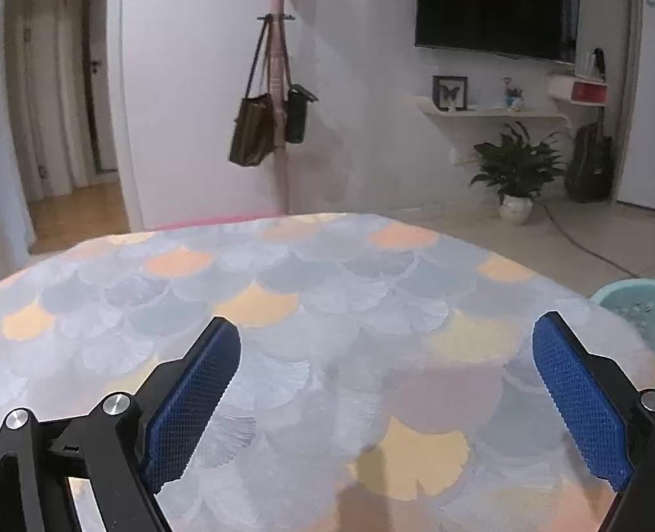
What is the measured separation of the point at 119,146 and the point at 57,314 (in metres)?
1.518

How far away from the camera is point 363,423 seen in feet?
0.638

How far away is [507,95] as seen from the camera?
1.819 m

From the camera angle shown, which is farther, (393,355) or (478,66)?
(478,66)

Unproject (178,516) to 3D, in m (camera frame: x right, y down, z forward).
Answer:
(-0.072, 0.117, 0.150)

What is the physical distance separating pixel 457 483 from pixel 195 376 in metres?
0.134

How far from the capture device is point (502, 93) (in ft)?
5.939

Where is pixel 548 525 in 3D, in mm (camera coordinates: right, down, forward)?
(89, 119, 128)

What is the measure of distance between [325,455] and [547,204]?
2.446 m

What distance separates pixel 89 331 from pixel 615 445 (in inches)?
11.84

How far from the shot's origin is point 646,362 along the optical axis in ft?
0.620

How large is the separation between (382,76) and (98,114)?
2406mm

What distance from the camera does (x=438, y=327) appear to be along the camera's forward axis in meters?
0.247

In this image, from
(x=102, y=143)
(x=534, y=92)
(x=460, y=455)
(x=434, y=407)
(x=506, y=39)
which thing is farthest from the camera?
(x=102, y=143)

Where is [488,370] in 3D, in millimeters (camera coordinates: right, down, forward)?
(90, 62, 212)

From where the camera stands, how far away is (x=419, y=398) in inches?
7.98

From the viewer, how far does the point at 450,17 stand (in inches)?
58.87

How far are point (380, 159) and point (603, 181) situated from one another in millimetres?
1613

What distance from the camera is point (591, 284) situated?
145.3 centimetres

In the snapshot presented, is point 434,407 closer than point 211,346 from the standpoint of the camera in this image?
No

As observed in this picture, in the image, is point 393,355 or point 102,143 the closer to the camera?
point 393,355

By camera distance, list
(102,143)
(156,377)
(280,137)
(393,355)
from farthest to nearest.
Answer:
(102,143)
(280,137)
(393,355)
(156,377)

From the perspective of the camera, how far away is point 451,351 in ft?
0.747
